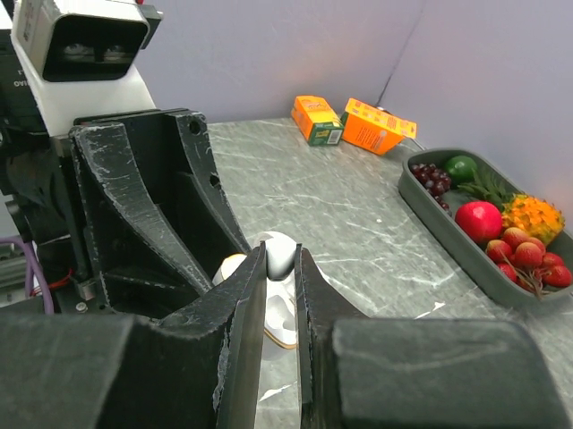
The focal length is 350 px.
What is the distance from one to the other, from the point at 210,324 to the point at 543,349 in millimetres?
651

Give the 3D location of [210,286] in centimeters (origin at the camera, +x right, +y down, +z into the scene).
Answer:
(-4.0, 3.6, 17.0)

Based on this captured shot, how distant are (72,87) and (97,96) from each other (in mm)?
11

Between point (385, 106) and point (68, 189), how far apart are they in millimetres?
932

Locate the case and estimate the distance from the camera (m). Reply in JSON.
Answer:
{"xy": [285, 315], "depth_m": 0.165}

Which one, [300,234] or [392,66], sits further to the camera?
[392,66]

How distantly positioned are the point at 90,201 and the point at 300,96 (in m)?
0.677

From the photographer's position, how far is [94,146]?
155 mm

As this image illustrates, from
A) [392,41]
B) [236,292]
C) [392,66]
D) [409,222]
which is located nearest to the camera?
[236,292]

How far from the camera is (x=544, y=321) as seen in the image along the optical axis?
0.584 m

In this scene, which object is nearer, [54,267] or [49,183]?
[49,183]

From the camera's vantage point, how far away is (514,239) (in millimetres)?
602

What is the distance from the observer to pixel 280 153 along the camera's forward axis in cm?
70.4

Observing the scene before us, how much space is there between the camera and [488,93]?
0.743m

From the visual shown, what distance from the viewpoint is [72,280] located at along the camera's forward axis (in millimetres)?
409

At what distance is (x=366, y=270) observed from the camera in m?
0.558

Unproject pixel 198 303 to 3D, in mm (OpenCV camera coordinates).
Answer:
(-24, 23, 88)

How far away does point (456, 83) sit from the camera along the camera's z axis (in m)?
0.797
